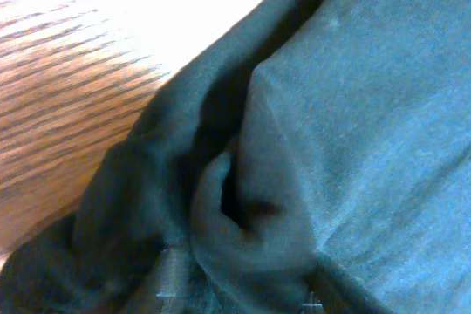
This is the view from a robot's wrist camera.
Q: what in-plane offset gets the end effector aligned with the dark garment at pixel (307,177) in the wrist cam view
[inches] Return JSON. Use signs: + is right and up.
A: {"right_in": 1.3, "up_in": 0.2}
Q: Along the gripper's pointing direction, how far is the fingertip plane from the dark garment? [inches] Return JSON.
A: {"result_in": 1.7}
